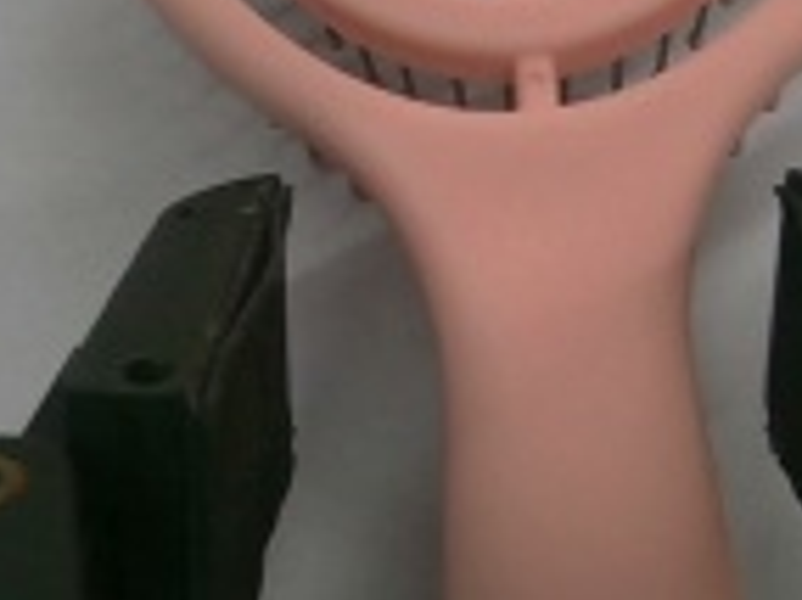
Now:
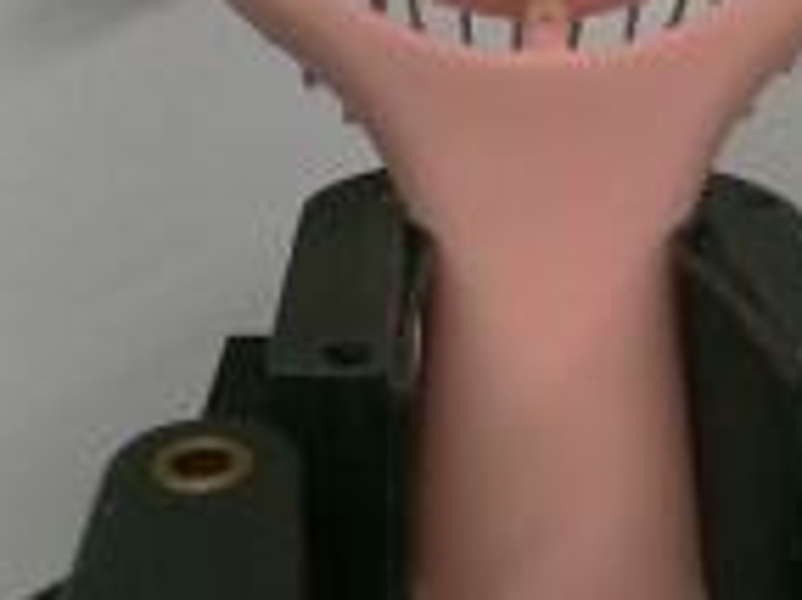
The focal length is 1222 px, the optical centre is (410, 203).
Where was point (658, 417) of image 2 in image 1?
moved
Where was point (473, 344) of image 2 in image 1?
moved
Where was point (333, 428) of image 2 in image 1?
on the gripper
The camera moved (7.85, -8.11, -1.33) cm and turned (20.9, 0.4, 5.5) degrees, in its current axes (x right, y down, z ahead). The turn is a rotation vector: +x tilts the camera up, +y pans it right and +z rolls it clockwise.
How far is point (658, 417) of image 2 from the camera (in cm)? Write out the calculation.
Same point in image 1: it moved, so can't triangulate
Depth ≈ 8.1 cm
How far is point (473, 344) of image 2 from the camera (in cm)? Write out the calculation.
Same point in image 1: it moved, so can't triangulate
Depth ≈ 8.0 cm
